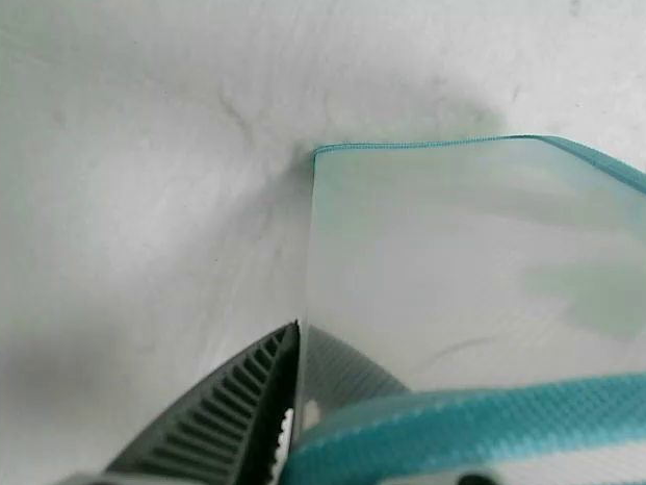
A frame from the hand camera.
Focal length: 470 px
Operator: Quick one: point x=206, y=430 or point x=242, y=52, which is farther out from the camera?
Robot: Of the two, point x=242, y=52 and point x=206, y=430, the farther is point x=242, y=52.
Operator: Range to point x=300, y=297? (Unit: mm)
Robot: The camera sees point x=300, y=297 at a depth of 266 mm.
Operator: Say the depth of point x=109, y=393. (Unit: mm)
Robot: From where the picture was taken, point x=109, y=393 is about 270 mm away.
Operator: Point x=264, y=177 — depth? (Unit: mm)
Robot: The camera is separated from point x=264, y=177 by 259 mm.
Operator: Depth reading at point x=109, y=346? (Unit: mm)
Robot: The estimated depth of point x=109, y=346 from the camera is 267 mm.
